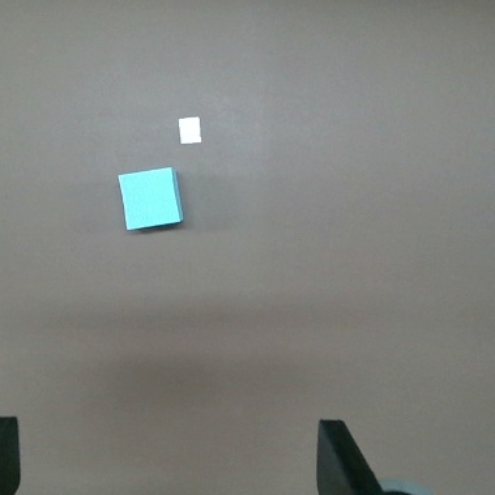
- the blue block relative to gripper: 4.7 cm to the left / 7.7 cm up / 39.9 cm forward
